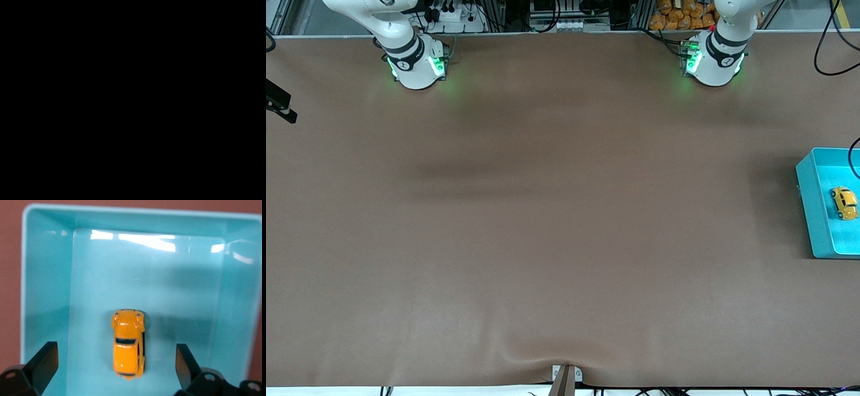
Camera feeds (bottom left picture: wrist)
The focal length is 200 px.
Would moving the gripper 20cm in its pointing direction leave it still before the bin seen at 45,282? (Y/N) N
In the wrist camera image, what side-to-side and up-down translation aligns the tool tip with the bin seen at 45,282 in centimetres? 10.0 to the left, 4.9 up
